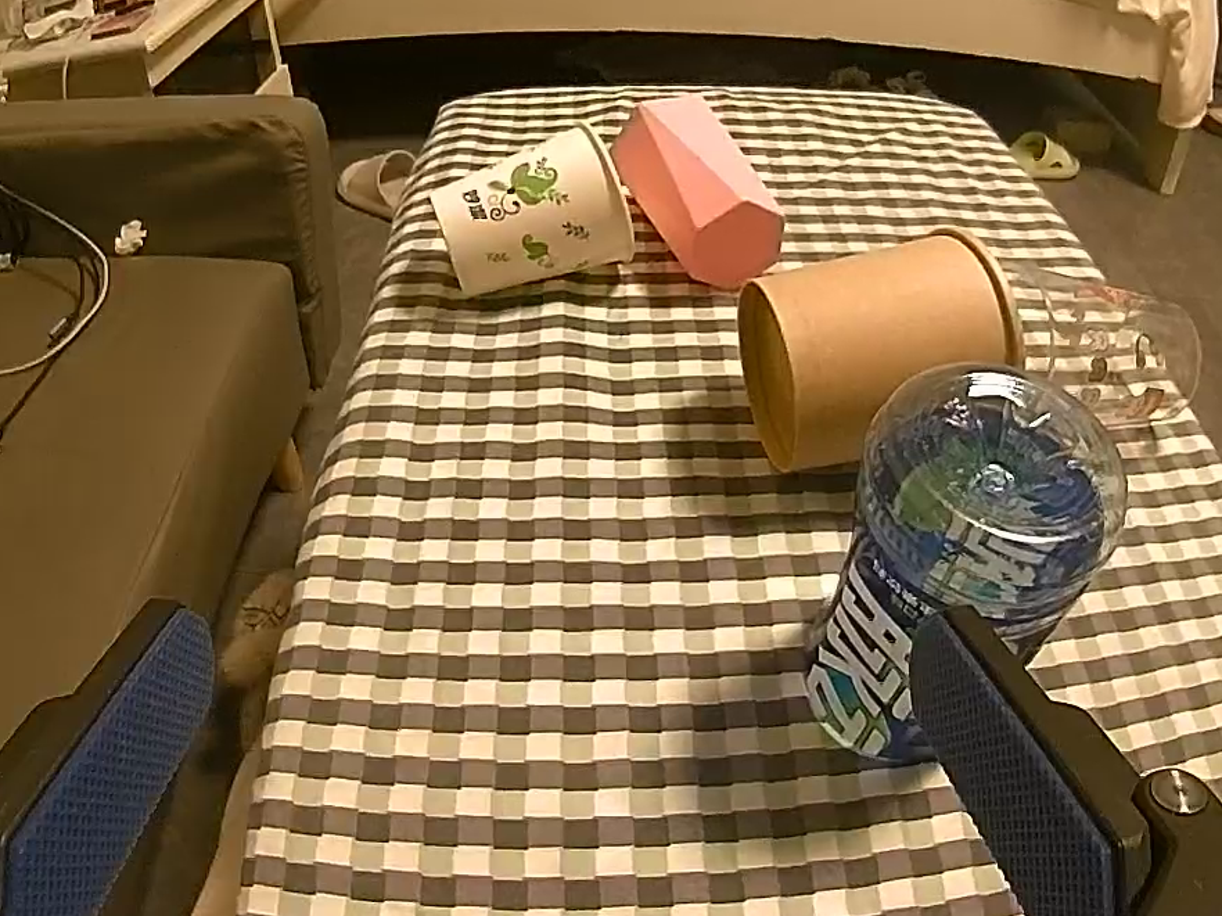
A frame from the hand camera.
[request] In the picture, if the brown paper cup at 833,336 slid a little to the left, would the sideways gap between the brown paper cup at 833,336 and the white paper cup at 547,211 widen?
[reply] no
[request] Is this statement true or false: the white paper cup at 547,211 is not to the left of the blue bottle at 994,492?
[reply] false
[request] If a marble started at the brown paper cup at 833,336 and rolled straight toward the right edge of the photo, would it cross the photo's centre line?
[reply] no
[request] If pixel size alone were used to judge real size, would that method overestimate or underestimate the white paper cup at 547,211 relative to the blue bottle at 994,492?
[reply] underestimate
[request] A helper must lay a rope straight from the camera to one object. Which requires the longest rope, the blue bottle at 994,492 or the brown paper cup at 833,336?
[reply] the brown paper cup
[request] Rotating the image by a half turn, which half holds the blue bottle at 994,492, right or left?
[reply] left
